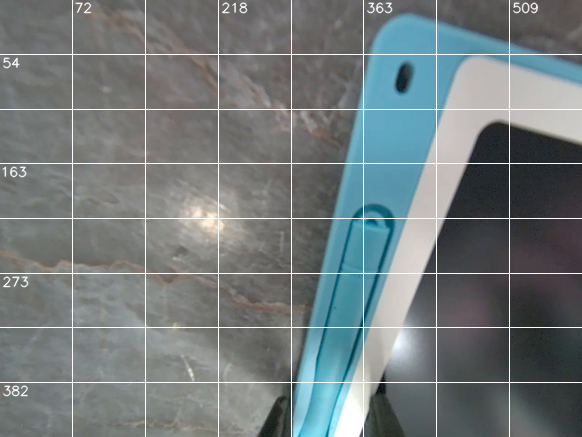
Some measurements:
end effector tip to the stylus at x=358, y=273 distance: 4.9 centimetres
